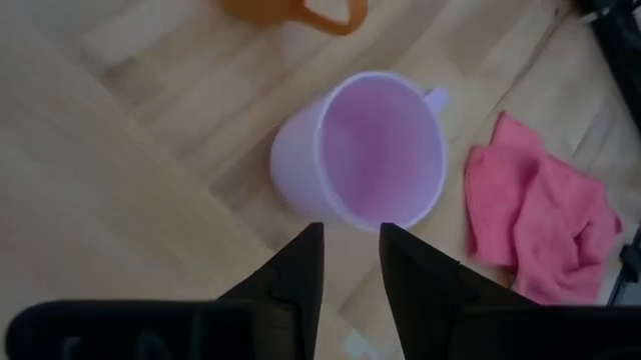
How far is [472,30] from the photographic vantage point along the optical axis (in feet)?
1.11

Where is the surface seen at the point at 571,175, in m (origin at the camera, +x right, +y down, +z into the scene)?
(0.310, -0.010, 0.401)

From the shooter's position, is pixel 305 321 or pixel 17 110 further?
pixel 17 110

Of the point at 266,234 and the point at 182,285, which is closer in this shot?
the point at 182,285

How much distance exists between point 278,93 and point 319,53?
0.162 feet

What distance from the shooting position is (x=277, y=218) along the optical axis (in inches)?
9.26

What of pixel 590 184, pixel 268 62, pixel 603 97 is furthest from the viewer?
pixel 603 97

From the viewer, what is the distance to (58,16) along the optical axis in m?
0.18

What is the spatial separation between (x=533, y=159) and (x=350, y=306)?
0.26 metres

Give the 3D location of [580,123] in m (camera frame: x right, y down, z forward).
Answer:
(0.348, -0.081, 0.434)

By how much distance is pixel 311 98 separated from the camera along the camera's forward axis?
0.25m

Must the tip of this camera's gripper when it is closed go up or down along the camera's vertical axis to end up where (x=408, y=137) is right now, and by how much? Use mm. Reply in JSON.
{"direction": "up", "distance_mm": 48}

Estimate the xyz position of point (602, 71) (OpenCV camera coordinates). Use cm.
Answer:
(40.3, -16.2, 46.2)

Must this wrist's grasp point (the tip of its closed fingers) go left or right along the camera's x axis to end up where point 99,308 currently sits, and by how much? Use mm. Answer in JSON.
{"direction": "left", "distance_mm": 35}

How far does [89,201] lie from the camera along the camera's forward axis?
0.15 metres

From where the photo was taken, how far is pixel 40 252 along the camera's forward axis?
0.455 feet

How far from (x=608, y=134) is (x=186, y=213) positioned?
581 mm

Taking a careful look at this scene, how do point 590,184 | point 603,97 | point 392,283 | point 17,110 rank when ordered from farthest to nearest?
point 603,97, point 590,184, point 17,110, point 392,283

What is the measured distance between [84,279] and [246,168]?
0.11 metres

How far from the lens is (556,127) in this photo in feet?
1.33

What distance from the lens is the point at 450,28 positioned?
12.68 inches

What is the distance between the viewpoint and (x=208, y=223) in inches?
6.77

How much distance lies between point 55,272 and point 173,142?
94 mm

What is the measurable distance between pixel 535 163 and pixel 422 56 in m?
0.18

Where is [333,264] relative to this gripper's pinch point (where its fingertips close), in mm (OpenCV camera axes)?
(-2, 45, 146)

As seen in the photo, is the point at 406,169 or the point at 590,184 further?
the point at 590,184

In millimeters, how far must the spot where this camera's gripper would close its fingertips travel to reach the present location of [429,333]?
46
